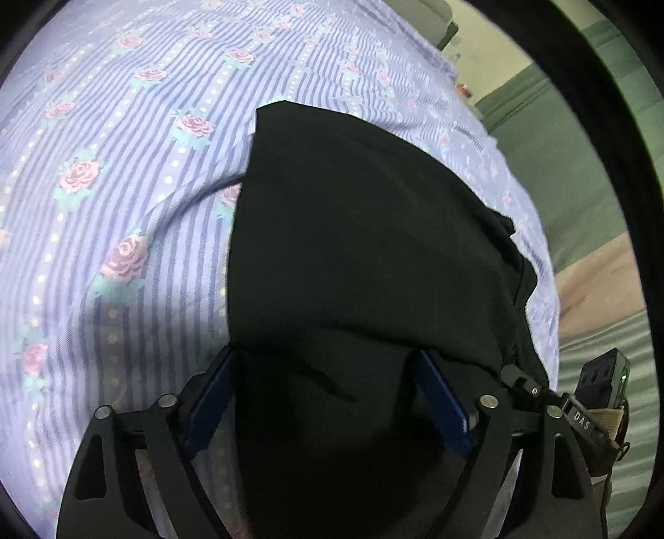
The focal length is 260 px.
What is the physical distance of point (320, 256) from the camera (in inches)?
4.26

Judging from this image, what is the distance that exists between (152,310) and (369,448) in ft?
0.36

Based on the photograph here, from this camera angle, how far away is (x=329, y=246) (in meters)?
0.11

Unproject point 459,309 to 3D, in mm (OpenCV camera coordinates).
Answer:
(70, 14, 124)

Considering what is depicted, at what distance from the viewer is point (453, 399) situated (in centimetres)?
7.0

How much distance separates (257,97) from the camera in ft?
0.41

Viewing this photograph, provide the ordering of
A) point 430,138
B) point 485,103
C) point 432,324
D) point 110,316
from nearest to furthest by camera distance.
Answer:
point 110,316, point 432,324, point 430,138, point 485,103

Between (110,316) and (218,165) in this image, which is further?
(218,165)

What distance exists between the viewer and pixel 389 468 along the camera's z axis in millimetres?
96

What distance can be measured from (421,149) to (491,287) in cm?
10.5

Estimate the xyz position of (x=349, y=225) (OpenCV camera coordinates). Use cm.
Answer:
(1.0, -2.6, 11.6)

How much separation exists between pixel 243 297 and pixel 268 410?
0.159 ft

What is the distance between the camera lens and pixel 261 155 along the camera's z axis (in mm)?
116

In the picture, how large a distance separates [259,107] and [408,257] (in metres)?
0.12

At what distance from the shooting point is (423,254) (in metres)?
0.12

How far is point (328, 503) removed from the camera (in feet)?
0.28

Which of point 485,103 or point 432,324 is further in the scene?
point 485,103

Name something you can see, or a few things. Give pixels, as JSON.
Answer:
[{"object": "purple striped rose-print sheet", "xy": [124, 187]}, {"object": "green curtain", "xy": [573, 166]}]
